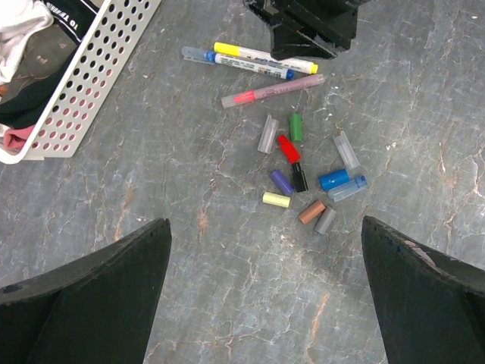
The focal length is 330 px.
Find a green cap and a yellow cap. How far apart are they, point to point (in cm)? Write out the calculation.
Green cap: pixel (295, 117), depth ≈ 36.6 cm
Yellow cap: pixel (229, 49), depth ≈ 37.6 cm
Gap in the image plane ≈ 11.1 cm
Depth gap = 37.6 − 36.6 = 1.0 cm
Total distance = √(gap in the image plane² + depth gap²) = √(11.1² + 1.0²) = 11.1 cm
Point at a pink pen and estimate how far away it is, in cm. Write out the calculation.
Location: (309, 81)
Edges: (222, 103), (324, 77)
Size in pixels = √((324 − 222)² + (103 − 77)²) = 105 px
Physical size ≈ 11.9 cm
Depth = focal length × physical size ÷ size in pixels = 330 × 11.9 ÷ 105 = 37.4 cm
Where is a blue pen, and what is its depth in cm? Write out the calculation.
Location: (208, 57)
Edges: (182, 52), (293, 74)
Size in pixels = √((293 − 182)² + (74 − 52)²) = 113 px
Physical size ≈ 13.8 cm
Depth = focal length × physical size ÷ size in pixels = 330 × 13.8 ÷ 113 = 40.3 cm
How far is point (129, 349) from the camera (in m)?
0.105
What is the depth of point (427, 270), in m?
0.087
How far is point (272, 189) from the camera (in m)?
0.382
